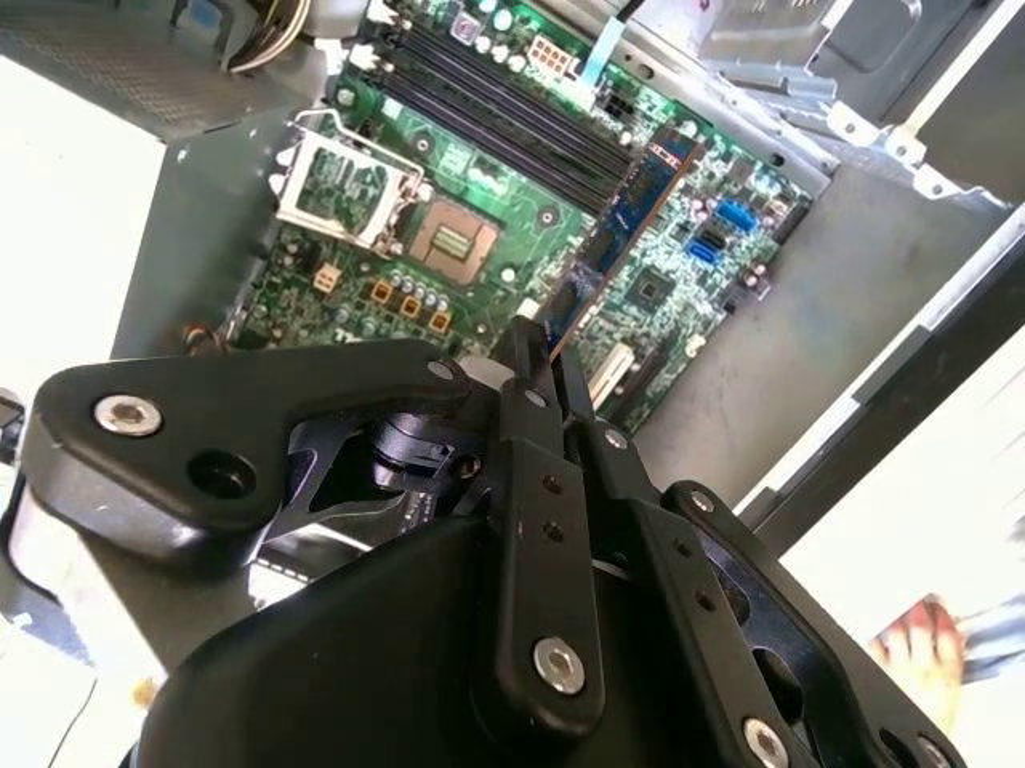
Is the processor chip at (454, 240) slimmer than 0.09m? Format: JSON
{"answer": true}
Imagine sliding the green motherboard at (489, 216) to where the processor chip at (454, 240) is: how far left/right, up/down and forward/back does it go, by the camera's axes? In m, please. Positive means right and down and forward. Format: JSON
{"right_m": -0.020, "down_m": 0.012, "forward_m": 0.006}
